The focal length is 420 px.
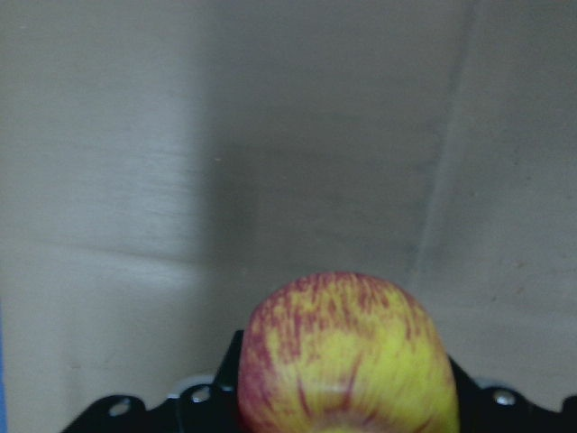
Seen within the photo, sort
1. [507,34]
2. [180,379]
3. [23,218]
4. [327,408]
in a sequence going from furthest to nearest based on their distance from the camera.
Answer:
[180,379], [23,218], [507,34], [327,408]

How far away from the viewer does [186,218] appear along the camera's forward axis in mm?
240

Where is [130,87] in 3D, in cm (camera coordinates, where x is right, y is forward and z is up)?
(-8.7, 22.1, 6.8)

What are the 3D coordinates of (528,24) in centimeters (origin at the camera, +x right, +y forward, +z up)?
(11.1, 20.0, 9.1)

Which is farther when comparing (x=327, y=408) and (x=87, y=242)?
(x=87, y=242)

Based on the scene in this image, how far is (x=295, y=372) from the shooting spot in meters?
0.11

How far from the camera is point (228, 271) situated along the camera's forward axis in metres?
0.25

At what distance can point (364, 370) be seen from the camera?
0.346 feet

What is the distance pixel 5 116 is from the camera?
0.23m

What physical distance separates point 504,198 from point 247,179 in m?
0.14

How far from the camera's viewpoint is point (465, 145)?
21.8 centimetres

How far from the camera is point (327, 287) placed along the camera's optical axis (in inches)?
4.81

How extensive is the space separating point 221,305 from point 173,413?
0.507 ft

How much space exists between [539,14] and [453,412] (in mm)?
188

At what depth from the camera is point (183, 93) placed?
0.722 feet

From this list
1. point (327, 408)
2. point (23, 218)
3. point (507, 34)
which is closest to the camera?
point (327, 408)

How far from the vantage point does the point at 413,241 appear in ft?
0.77

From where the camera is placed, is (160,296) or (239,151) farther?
(160,296)

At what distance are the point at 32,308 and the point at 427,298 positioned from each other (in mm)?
244

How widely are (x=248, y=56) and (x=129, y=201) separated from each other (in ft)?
0.34

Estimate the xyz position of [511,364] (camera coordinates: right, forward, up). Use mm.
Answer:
(130, 252, -90)

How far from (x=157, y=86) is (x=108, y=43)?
0.104ft

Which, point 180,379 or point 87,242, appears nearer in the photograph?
point 87,242
